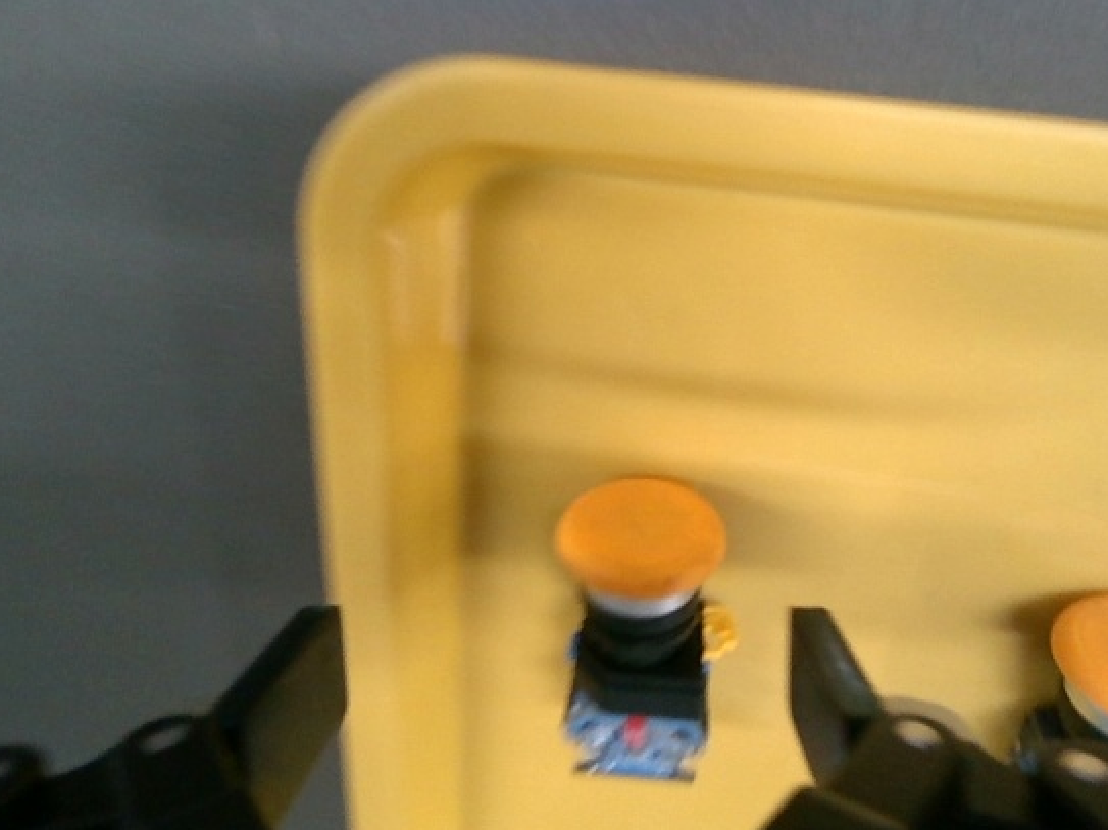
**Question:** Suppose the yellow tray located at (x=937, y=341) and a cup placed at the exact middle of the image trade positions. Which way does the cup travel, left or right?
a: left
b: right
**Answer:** b

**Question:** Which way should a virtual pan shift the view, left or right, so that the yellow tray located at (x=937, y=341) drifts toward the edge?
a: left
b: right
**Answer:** a

